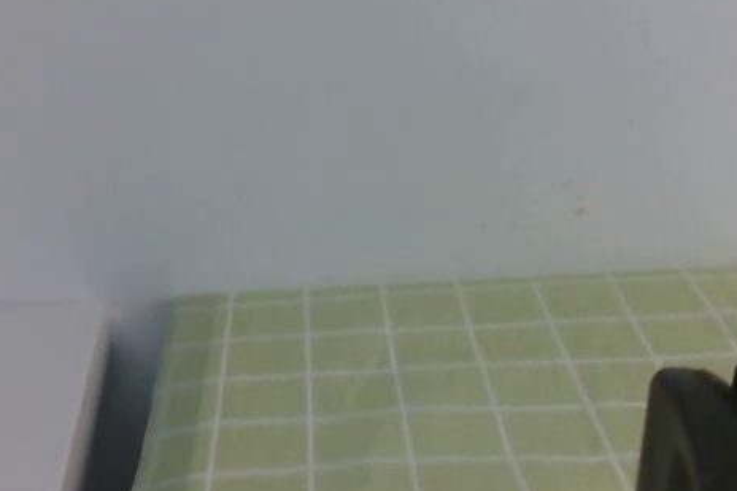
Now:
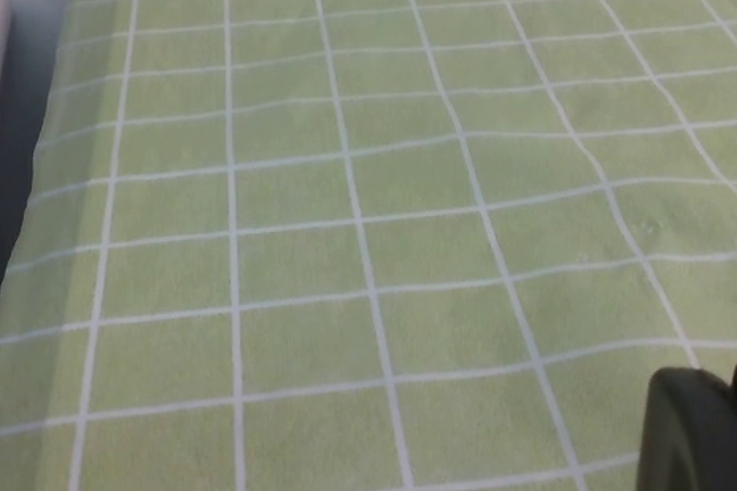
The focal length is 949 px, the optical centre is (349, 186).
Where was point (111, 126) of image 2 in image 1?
[202, 478]
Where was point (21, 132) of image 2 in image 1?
[107, 463]
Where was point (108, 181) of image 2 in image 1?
out of view
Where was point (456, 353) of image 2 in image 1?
out of view
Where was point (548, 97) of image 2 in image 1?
[613, 468]
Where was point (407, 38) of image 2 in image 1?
[476, 396]
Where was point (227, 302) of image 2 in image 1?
out of view
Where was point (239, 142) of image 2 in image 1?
out of view
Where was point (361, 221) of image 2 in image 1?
out of view
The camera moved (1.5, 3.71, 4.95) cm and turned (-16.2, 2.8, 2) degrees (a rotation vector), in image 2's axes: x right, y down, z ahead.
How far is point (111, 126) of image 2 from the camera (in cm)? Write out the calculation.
Match in image 1: (202, 478)
Lens distortion: small
Corrected for the turn = (202, 478) rotated by (16.2, -2.8, -2) degrees = (167, 208)
Parallax in y = 208 - 126 = 82 px
Pixels from centre = 208 - 186 = 22 px
Depth = (focal length × move down - pixels from centre × move ahead) / parallax = (949 × 3.71 - 22 × 4.95) / 82 = (3520.79 - 108.9) / 82 = 3411.89 / 82 = 41.6 cm
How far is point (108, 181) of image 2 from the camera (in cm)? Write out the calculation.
Match in image 1: out of view, so can't triangulate
Depth by eye ≈ 39.0 cm
